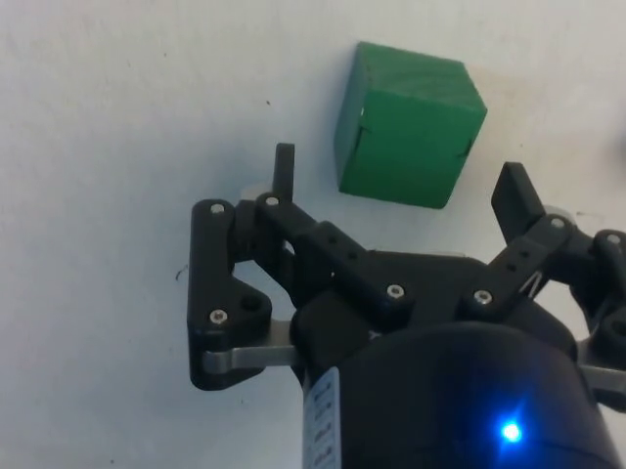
Question: Camera distance of the green block at pixel x=409, y=125 (m)? Reply in plain English.
Answer: Close to 0.237 m.

Question: In this image, is the point at x=283, y=355 over 0.2 m away from the camera? (yes/no)
Answer: No

Question: Is distance camera to the point at x=514, y=39 smaller than 0.45 m? (yes/no)
Answer: Yes

Question: What distance separates the point at x=460, y=35 from the camera (m)? Reply in plain English.
Answer: Roughly 0.263 m.

Question: depth from camera for the point at x=178, y=334
Report lengths in m. Reply in plain English.
Answer: I'd estimate 0.381 m.

Question: Depth estimate for the point at x=122, y=261, please. Report lengths in m. Reply in plain English.
Answer: Its depth is about 0.342 m.

